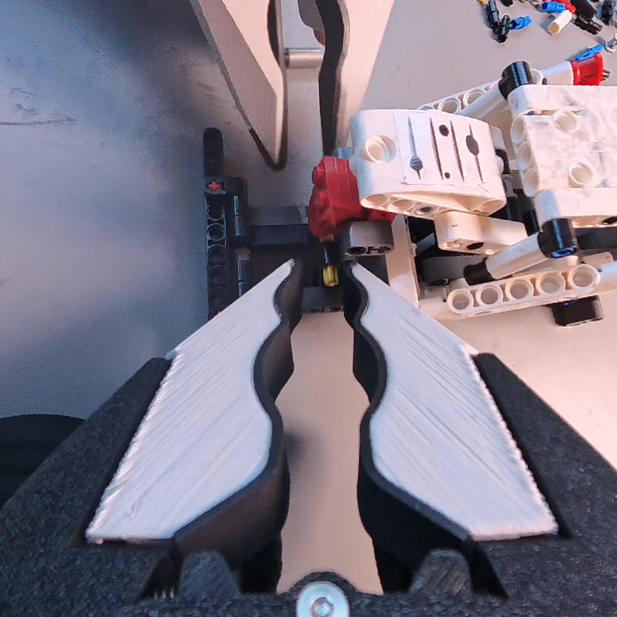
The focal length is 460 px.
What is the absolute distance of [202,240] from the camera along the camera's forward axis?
17.5 centimetres

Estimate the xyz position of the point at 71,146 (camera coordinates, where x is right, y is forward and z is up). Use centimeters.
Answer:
(-8.7, 17.5, 5.9)

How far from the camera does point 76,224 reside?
0.545ft

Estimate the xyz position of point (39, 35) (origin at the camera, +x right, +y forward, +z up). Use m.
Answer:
(-0.104, 0.186, 0.106)

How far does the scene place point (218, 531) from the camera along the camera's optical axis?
0.066m

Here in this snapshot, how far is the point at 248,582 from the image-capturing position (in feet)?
0.458

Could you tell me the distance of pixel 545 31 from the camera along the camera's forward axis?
26.1 centimetres

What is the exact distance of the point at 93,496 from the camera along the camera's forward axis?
6.9 centimetres

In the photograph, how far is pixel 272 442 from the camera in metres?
0.076

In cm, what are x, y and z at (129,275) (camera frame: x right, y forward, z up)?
(-6.2, 16.5, 1.1)

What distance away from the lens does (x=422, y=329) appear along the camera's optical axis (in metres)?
0.103

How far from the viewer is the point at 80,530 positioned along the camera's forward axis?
0.065 m
